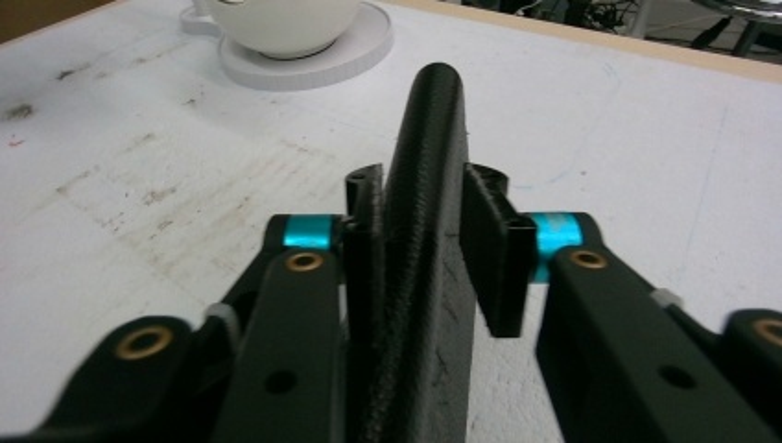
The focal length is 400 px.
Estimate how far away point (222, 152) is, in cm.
28.9
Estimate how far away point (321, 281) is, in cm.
7.0
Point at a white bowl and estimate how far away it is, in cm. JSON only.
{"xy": [286, 28], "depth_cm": 30.8}
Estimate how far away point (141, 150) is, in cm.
29.9
